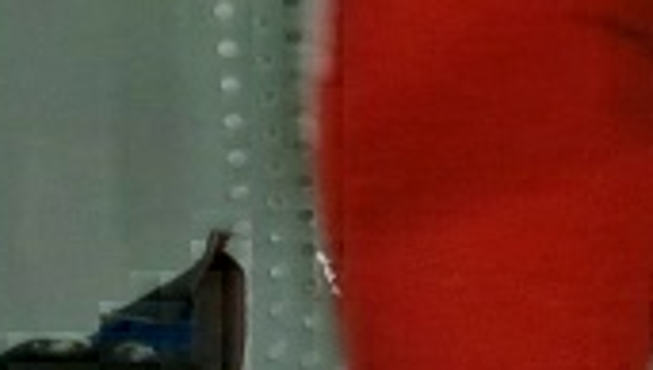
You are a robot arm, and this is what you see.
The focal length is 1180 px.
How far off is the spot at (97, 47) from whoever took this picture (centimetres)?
22.8 cm

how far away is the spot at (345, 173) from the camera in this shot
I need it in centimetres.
20.8 cm

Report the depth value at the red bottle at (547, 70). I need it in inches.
7.6 in

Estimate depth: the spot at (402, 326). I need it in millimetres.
212 mm

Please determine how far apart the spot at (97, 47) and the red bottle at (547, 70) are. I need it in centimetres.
8.8 cm

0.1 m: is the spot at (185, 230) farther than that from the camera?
yes

